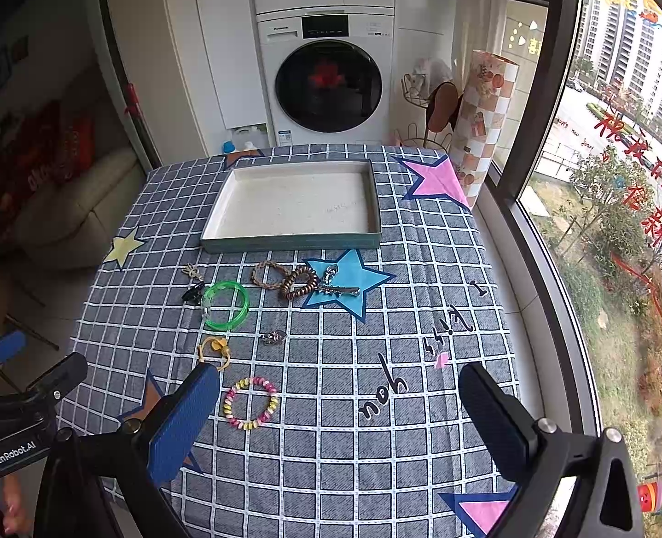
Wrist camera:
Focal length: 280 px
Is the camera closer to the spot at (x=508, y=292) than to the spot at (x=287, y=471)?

No

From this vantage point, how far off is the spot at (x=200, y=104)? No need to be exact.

Approx. 1013 millimeters

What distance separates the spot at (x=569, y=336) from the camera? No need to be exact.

Approx. 685 millimeters

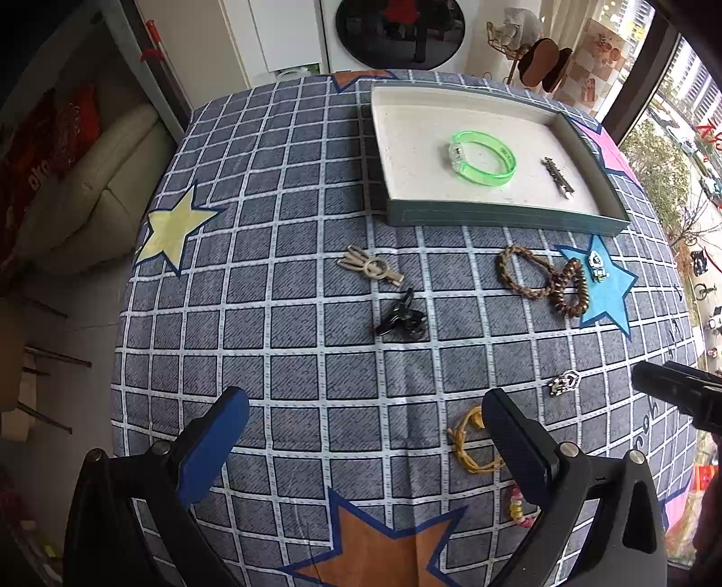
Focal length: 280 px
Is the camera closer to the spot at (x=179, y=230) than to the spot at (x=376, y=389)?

No

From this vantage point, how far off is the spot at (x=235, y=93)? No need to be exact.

Approx. 339 millimeters

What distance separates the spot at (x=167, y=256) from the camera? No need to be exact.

Approx. 242 millimeters

